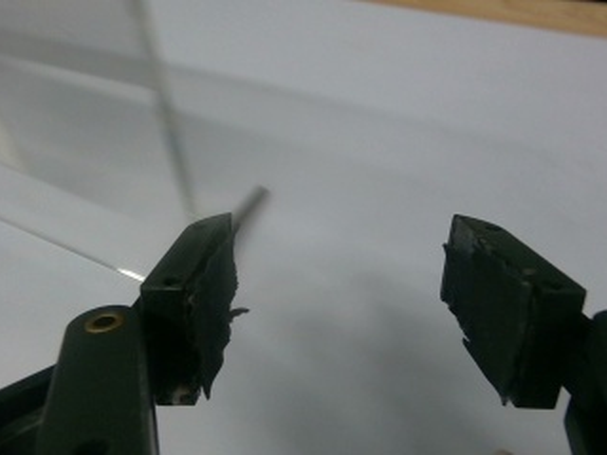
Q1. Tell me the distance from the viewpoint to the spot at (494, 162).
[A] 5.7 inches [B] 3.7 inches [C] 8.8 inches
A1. C

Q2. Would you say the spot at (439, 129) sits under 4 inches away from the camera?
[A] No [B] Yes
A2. A

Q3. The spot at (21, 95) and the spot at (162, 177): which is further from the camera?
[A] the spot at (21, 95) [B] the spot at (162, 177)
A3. A

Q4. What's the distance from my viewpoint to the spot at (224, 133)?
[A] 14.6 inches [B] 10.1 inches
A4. B

